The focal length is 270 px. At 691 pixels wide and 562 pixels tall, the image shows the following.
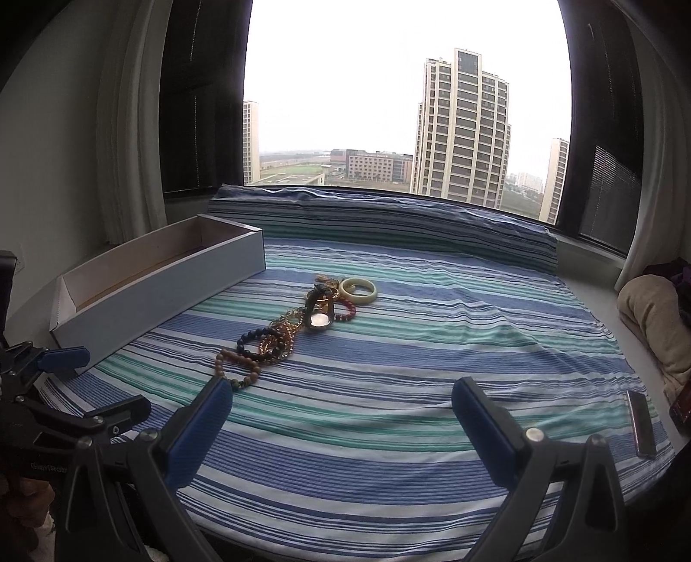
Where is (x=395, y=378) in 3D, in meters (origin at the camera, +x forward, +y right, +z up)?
(0.347, 0.070, -0.135)

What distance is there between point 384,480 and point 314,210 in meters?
0.722

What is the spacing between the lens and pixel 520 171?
2.553 feet

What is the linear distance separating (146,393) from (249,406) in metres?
0.164

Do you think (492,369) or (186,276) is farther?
(186,276)

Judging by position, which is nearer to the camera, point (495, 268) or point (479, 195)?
point (495, 268)

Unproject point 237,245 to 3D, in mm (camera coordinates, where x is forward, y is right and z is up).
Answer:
(525, -226, 76)

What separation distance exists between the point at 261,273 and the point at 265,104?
2.314 ft

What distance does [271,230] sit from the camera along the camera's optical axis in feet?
2.681

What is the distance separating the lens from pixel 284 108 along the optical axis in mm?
825

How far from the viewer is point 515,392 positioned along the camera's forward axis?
309 mm

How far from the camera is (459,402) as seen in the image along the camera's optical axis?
0.314 feet

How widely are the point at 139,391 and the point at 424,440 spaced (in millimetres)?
396

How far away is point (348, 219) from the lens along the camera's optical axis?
0.783 meters

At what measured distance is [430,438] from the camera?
0.859 ft

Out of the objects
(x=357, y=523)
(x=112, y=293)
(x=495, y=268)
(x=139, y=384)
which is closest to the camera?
(x=357, y=523)

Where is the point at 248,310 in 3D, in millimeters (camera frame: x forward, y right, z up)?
(470, -181, -53)

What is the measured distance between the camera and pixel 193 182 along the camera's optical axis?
94.8cm

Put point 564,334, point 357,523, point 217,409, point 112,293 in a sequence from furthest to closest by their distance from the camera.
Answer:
point 564,334, point 112,293, point 357,523, point 217,409

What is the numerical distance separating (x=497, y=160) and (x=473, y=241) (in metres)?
0.359

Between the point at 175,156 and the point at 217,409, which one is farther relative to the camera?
the point at 175,156

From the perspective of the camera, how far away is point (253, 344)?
394 millimetres

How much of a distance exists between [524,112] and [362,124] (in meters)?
0.626
